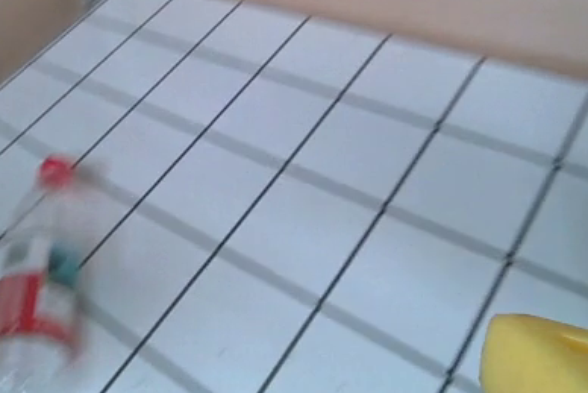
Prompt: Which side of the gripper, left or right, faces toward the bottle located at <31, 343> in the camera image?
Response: Left

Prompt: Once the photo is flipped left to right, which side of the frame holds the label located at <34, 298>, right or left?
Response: Right

